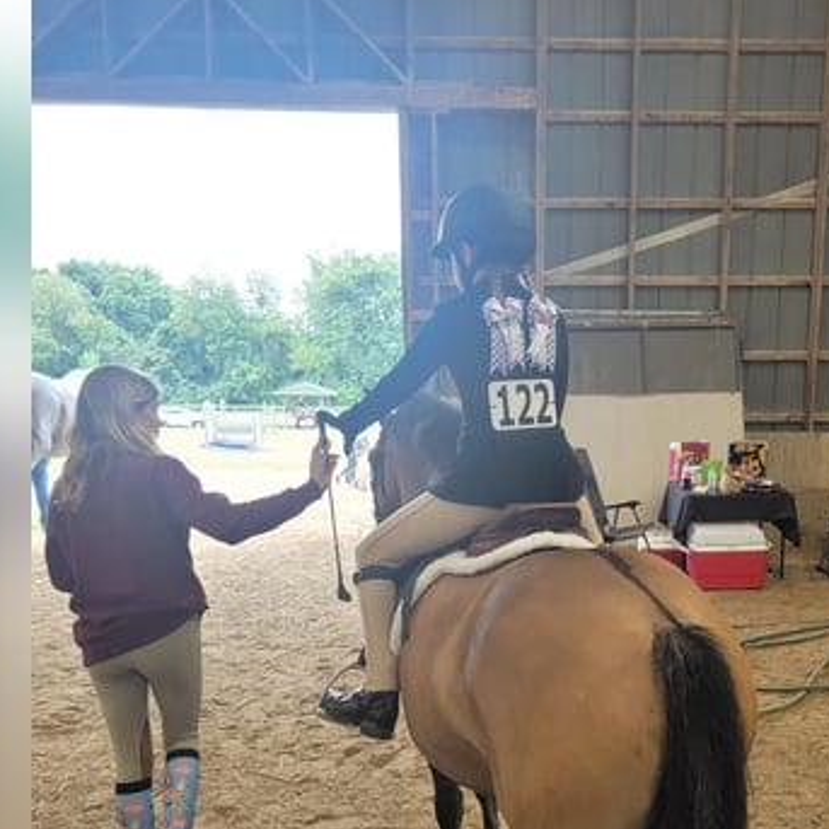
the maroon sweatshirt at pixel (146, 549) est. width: 0.5 m
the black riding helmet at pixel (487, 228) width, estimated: 0.2 m
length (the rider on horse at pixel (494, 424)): 1.4 m
